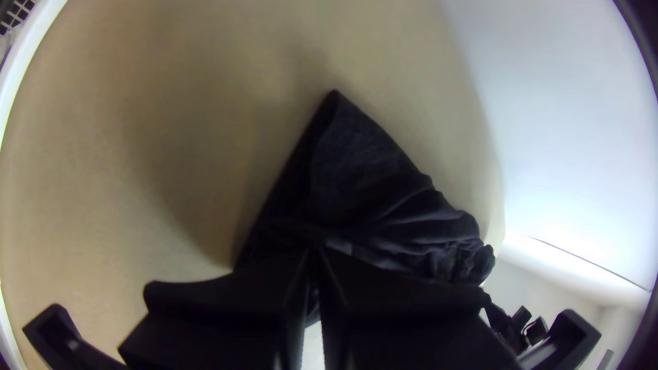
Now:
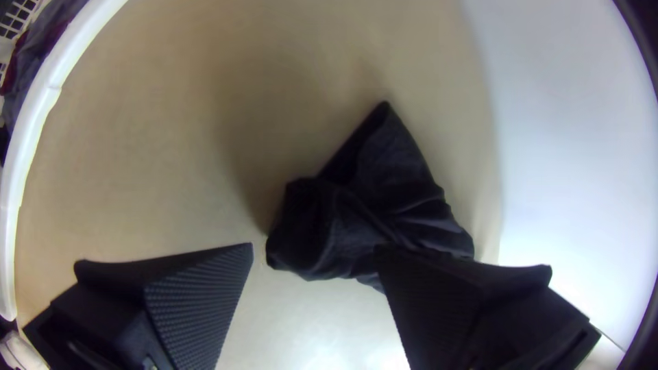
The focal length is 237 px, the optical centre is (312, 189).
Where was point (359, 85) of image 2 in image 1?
[297, 77]
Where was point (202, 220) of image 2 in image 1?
[153, 269]
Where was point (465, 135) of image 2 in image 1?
[443, 108]
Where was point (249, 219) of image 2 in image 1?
[202, 260]
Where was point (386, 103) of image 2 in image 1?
[335, 91]
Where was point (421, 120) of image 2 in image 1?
[387, 101]
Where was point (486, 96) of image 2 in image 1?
[459, 60]
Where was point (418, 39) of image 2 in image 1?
[364, 9]
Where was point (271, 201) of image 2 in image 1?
[219, 236]
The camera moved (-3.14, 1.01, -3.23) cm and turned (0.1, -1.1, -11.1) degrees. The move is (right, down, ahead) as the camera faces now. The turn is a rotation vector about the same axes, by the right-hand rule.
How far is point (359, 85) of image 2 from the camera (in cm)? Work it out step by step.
In image 1: (297, 77)
Lens distortion: too large to triangulate
Depth ≈ 17.8 cm
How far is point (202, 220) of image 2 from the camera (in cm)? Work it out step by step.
In image 1: (153, 269)
Lens distortion: too large to triangulate
Depth ≈ 15.9 cm
